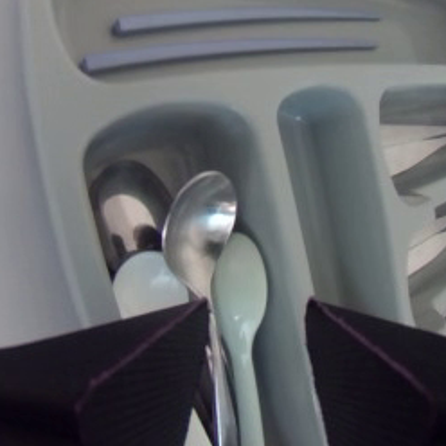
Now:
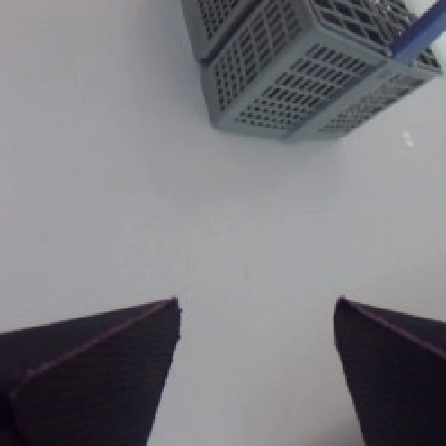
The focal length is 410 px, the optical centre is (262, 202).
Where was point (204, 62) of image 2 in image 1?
out of view
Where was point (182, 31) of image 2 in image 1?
out of view
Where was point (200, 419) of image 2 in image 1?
out of view
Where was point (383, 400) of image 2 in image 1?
on the gripper
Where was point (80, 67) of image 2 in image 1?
out of view
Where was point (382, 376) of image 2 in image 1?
on the gripper
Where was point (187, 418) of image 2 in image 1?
out of view
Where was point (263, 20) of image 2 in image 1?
out of view
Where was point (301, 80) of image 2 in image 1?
out of view
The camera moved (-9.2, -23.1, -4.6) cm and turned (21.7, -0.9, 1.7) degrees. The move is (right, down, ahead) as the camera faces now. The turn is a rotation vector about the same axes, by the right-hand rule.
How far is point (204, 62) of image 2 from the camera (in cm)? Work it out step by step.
In image 1: out of view, so can't triangulate
Depth ≈ 30.3 cm
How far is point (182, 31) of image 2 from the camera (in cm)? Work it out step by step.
In image 1: out of view, so can't triangulate
Depth ≈ 31.5 cm
